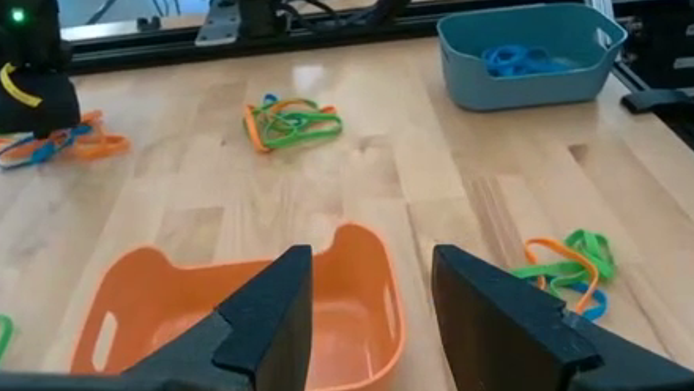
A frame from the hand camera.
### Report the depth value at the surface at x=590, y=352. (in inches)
2.5 in

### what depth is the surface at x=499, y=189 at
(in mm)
390 mm

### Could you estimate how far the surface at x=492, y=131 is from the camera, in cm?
45.1 cm

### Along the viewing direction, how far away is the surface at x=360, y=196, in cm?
39.8 cm

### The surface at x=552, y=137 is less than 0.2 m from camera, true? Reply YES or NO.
NO

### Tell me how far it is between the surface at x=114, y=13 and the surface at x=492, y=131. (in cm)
354.6 cm

